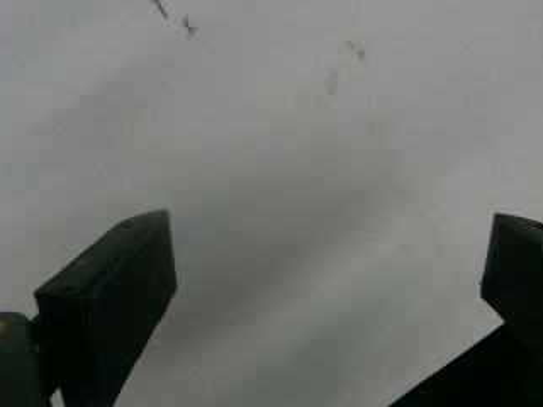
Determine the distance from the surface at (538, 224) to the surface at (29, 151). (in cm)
13.4 cm.

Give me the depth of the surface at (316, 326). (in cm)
13.3 cm.

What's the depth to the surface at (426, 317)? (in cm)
13.9 cm.

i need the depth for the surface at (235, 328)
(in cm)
12.8 cm.

